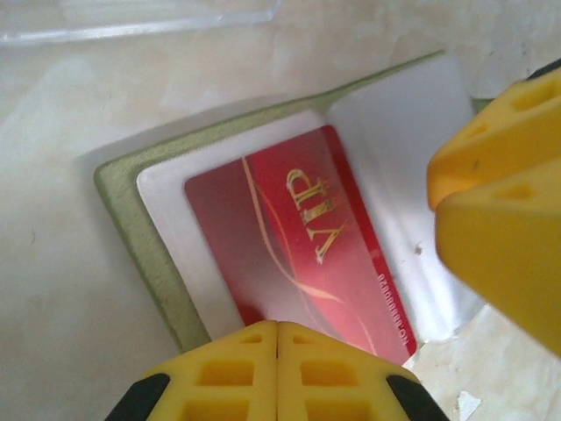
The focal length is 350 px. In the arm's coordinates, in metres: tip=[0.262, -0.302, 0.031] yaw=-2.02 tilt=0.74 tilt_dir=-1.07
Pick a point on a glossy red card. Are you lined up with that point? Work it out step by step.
Glossy red card: pixel (289, 238)
Spot straight below the gripper: (253, 328)
Error right in the image: about 0.004 m
Error up in the image: about 0.027 m
Image right, in the arm's axes = (cos(yaw), sin(yaw)) = (cos(-2.02), sin(-2.02)) = (-0.434, -0.901)
Image up, in the arm's axes = (-sin(yaw), cos(yaw)) = (0.901, -0.434)
Move = error right * image right + error up * image up = 0.004 * (-0.434, -0.901) + 0.027 * (0.901, -0.434) = (0.023, -0.015) m
Goal = tip + move = (0.262, -0.302) + (0.023, -0.015) = (0.285, -0.317) m
Distance to move = sqrt(0.023^2 + (-0.015)^2) = 0.027 m
Lined up (within 0.02 m)? 0.027 >= 0.02, so no
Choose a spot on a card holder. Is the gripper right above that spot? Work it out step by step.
Card holder: pixel (118, 188)
Spot straight below the gripper: (253, 328)
Error right in the image: about -0.042 m
Error up in the image: about 0.039 m
Image right, in the arm's axes = (cos(yaw), sin(yaw)) = (cos(-2.02), sin(-2.02)) = (-0.434, -0.901)
Image up, in the arm's axes = (-sin(yaw), cos(yaw)) = (0.901, -0.434)
Move = error right * image right + error up * image up = -0.042 * (-0.434, -0.901) + 0.039 * (0.901, -0.434) = (0.053, 0.021) m
Goal = tip + move = (0.262, -0.302) + (0.053, 0.021) = (0.315, -0.281) m
Distance to move = sqrt(0.053^2 + 0.021^2) = 0.057 m
Lined up (within 0.02 m)? 0.057 >= 0.02, so no
